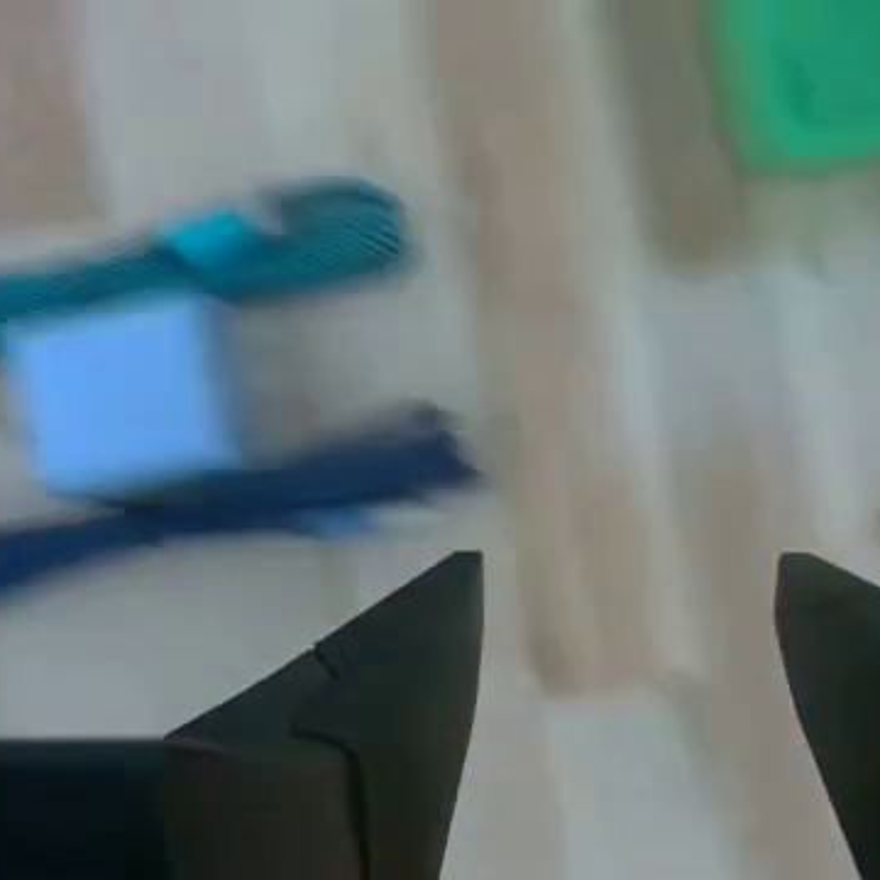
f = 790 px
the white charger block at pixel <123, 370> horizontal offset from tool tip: left by 10.9 centimetres
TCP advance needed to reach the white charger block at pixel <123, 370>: 7.6 centimetres
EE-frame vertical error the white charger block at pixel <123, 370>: up by 0.9 centimetres
